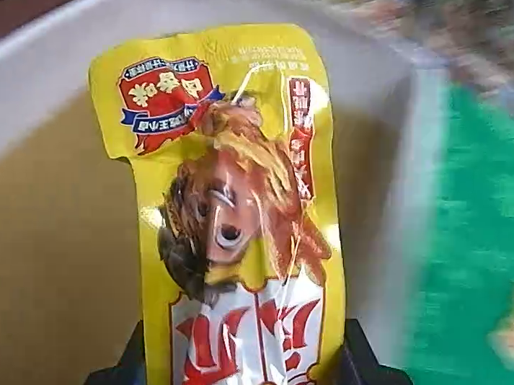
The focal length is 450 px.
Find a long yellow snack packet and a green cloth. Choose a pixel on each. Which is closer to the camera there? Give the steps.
Long yellow snack packet: at (218, 120), depth ≈ 10.3 cm
Green cloth: at (502, 220), depth ≈ 46.2 cm
Compare the depths: 10.3 < 46.2
Answer: long yellow snack packet
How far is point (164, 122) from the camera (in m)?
0.105
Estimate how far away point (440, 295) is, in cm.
36.7
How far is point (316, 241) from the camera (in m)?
0.102
